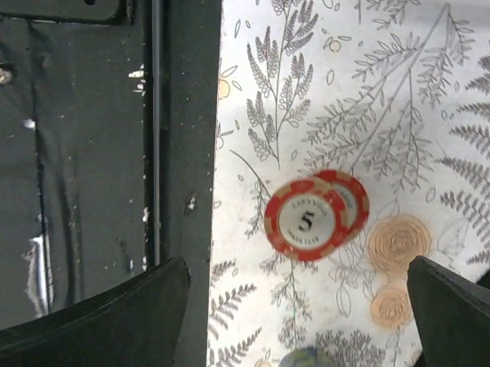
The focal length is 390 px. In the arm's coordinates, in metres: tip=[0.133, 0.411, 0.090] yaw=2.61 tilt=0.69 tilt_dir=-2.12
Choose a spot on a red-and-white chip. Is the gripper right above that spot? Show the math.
Red-and-white chip: pixel (307, 211)
Spot straight below the gripper: (296, 242)
Error right in the picture: about 0.005 m
Error up in the picture: about 0.016 m
Picture right, in the arm's axes = (cos(yaw), sin(yaw)) = (cos(2.61), sin(2.61)) = (-0.862, 0.507)
Picture up, in the arm's axes = (-sin(yaw), cos(yaw)) = (-0.507, -0.862)
Move = error right * picture right + error up * picture up = 0.005 * (-0.862, 0.507) + 0.016 * (-0.507, -0.862) = (-0.012, -0.011) m
Target = tip + move = (0.133, 0.411) + (-0.012, -0.011) = (0.121, 0.400) m
Distance to move = sqrt((-0.012)^2 + (-0.011)^2) = 0.016 m
Lined up (within 0.02 m)? 0.016 < 0.02, so yes
